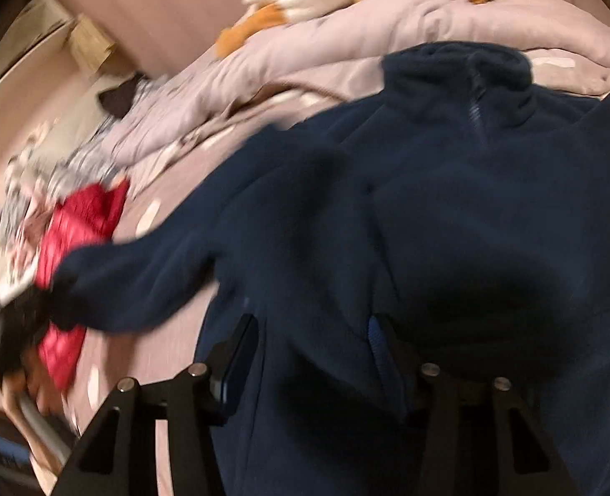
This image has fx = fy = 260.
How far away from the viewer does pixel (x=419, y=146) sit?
Approximately 15.6 cm
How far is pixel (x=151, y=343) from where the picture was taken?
Approximately 22.7 cm
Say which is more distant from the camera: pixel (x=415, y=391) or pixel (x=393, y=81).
Pixel (x=393, y=81)
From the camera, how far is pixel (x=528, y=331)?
Approximately 8.0 cm
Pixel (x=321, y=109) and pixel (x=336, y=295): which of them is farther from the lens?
Pixel (x=321, y=109)
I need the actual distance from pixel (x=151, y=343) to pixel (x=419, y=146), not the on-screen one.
Approximately 31.0 cm
